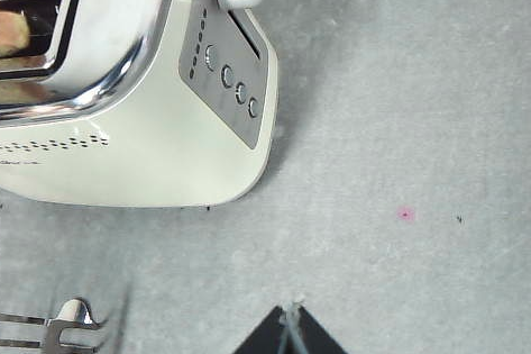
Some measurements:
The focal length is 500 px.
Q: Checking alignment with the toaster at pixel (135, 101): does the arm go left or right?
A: left
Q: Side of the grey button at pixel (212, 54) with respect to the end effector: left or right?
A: left
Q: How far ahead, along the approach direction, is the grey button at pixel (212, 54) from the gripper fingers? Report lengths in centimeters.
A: 19.1
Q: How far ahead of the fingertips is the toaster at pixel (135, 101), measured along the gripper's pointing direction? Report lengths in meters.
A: 0.137
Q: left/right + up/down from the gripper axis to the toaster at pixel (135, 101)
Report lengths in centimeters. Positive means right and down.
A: -7.9, -3.6
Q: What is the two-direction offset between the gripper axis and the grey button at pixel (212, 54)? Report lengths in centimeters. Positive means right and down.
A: -4.8, -5.5
